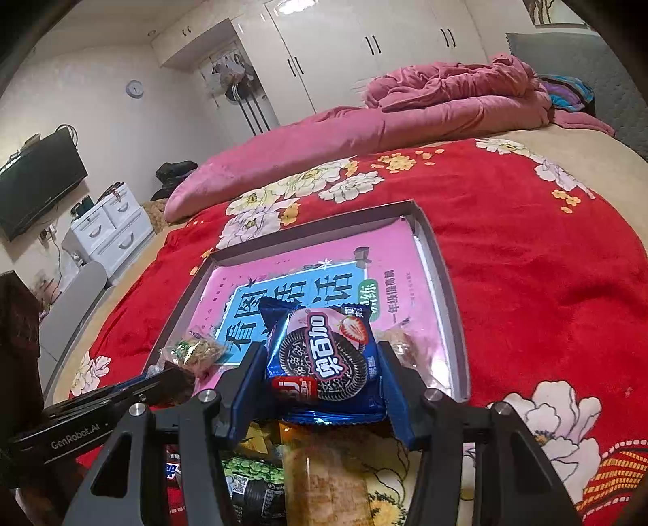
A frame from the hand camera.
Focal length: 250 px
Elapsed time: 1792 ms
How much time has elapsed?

1792 ms

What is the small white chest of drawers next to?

The wall, below the television

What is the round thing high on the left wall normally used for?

Telling the time

Are the camera and the Oreo packet at (x=324, y=360) separated by more than 0.08 m? Return JSON.

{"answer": true}

So how far is the spot at (x=158, y=277) from the spot at (x=199, y=147) (m)? Return JSON.

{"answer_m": 2.672}

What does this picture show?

A black gripper holds a blue cookie packet over a tray on a bed with a red floral cover, in a bedroom with white cabinets and a wall-mounted TV.

what's the real distance the Oreo packet at (x=324, y=360) to the spot at (x=229, y=130)
Answer in m. Return JSON.

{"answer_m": 3.591}

